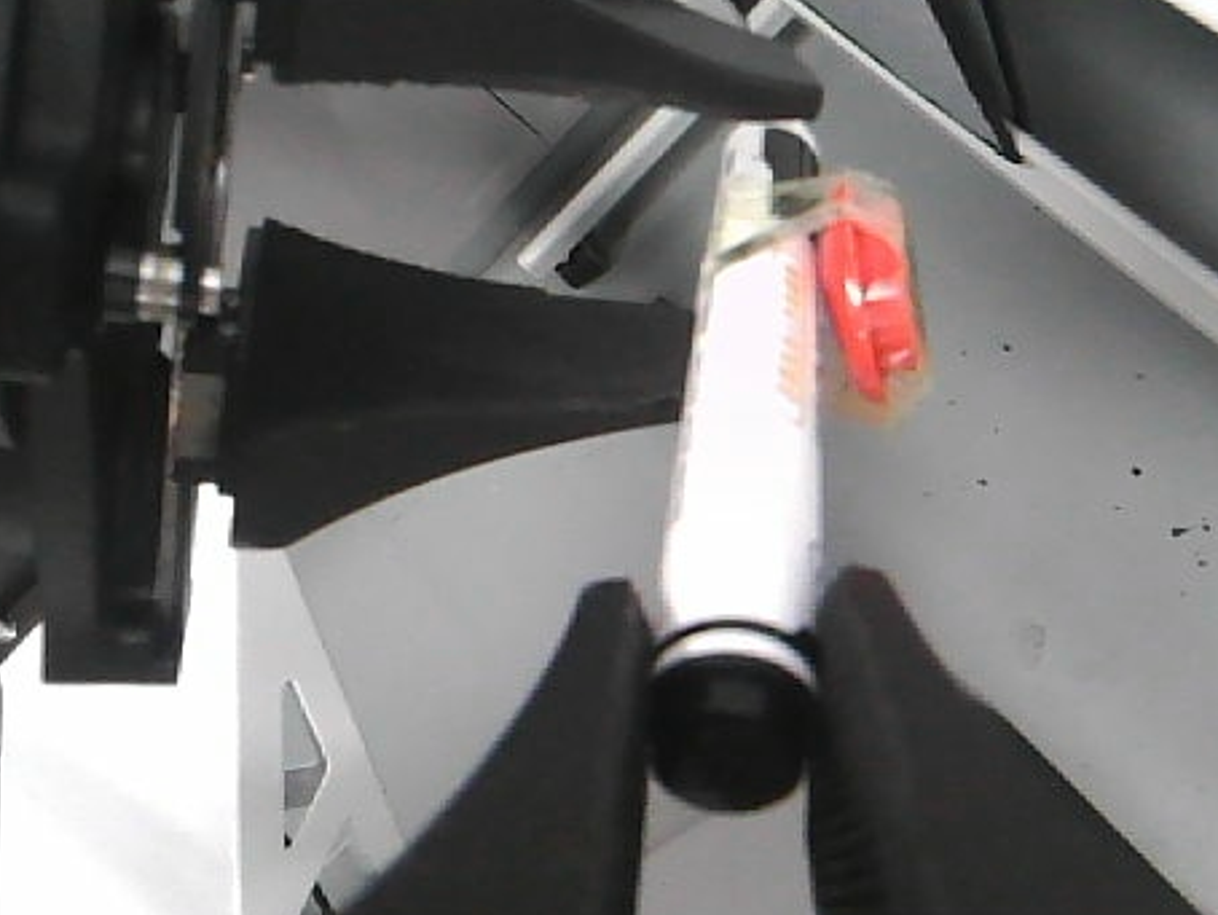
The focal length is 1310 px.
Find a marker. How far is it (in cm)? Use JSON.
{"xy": [739, 578], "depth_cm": 10.8}
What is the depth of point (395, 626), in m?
1.257
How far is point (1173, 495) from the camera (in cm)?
101.0
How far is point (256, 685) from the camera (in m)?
0.432
